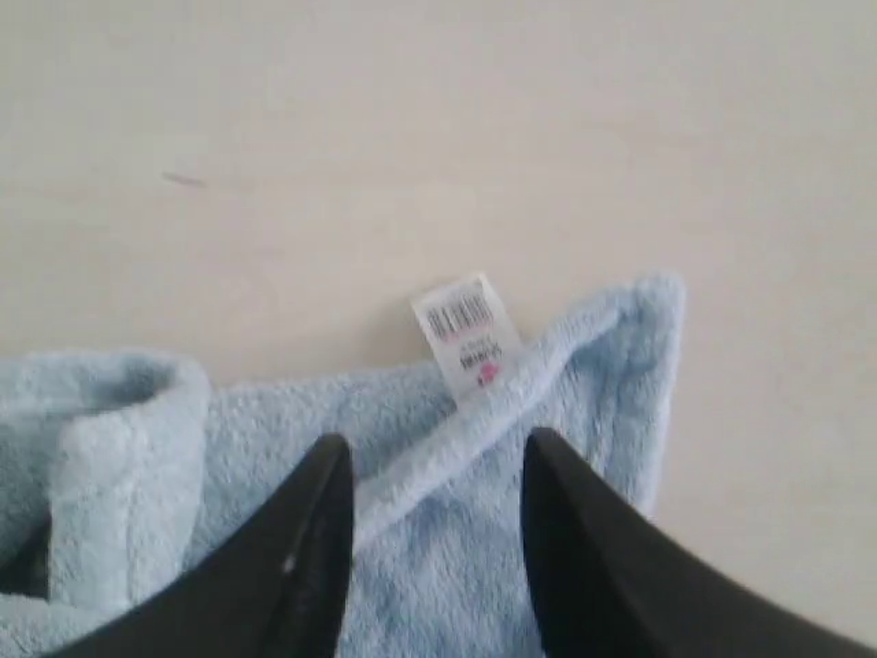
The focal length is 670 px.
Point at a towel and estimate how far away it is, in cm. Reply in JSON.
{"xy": [439, 550], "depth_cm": 21.6}
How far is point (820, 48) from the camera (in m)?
0.25
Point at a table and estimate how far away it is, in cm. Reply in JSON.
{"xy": [413, 137], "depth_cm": 25.1}
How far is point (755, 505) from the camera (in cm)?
21.4
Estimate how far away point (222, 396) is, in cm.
23.1
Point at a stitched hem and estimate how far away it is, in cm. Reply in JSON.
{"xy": [548, 359], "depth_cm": 22.7}
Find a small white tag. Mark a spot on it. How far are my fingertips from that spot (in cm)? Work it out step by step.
Where the fingertips would meet: at (433, 478), depth ≈ 12.0 cm
Small white tag: at (466, 333), depth ≈ 23.3 cm
Ahead = object depth − fingertip depth = 23.3 − 12.0 = 11.3 cm
Right of the fingertips ≈ 1.1 cm
Down from the fingertips ≈ -2.0 cm
Straight-line distance = √(ahead² + right² + down²) = √(11.3² + 1.1² + (-2.0)²) = 11.5 cm
